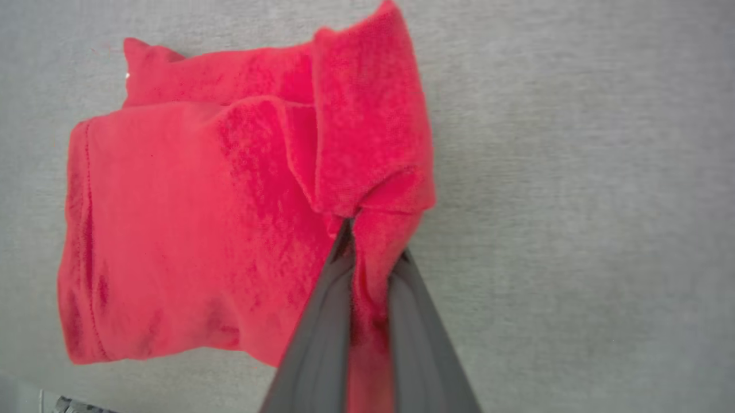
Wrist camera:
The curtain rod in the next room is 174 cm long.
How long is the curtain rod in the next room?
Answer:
174 cm
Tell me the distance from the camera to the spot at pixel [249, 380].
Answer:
17.0 centimeters
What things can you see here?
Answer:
Red fabric, gripper jaws, grey surface
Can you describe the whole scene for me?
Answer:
A gripper with two dark grey jaws reaches in from the bottom of the view and holds part of a bright red, soft-looking piece of fabric. The fabric is folded and bunched on a plain greyish surface. A small bit of something dark and metallic shows at the bottom left corner.
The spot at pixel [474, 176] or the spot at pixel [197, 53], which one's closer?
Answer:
the spot at pixel [474, 176]
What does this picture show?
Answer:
It shows a gripper pinching a folded red cloth item on a plain grey surface.
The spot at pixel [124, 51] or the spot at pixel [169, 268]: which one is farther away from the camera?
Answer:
the spot at pixel [124, 51]
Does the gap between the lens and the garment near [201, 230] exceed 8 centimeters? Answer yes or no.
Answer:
yes
